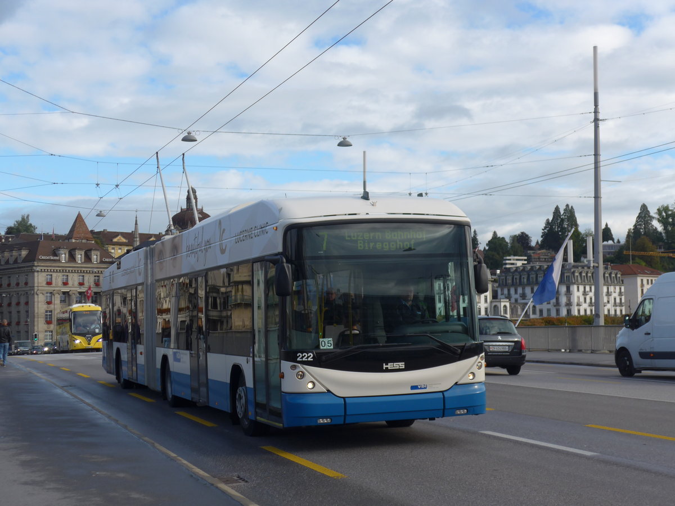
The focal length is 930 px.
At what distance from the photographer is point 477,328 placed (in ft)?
35.1

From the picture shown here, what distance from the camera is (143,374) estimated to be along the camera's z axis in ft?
62.2

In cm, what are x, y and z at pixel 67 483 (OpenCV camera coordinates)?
(-250, 214, 860)

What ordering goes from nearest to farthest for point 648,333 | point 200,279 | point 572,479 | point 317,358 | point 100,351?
point 572,479 < point 317,358 < point 200,279 < point 648,333 < point 100,351

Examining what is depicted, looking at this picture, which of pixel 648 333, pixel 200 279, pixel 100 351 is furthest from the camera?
pixel 100 351

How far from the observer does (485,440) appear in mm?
10867

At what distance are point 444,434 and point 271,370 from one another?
8.12 feet

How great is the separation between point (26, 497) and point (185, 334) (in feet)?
23.4

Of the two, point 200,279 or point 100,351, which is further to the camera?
point 100,351

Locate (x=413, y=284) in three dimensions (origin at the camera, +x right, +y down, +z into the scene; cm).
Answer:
(84, 35, 1034)

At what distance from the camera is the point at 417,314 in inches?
407

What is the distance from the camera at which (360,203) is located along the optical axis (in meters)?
10.9

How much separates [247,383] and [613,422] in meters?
4.96

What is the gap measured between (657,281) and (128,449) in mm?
15896

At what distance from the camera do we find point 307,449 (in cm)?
1058

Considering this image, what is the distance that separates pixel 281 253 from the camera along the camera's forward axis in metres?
10.5

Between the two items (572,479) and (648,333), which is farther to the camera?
(648,333)

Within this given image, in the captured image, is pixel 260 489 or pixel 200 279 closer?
pixel 260 489

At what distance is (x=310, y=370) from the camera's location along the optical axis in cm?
1002

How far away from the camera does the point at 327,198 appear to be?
1095 cm

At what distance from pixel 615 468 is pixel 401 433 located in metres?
3.53

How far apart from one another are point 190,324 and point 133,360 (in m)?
5.81

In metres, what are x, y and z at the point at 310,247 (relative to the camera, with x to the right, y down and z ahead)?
(-0.30, -0.06, 10.33)
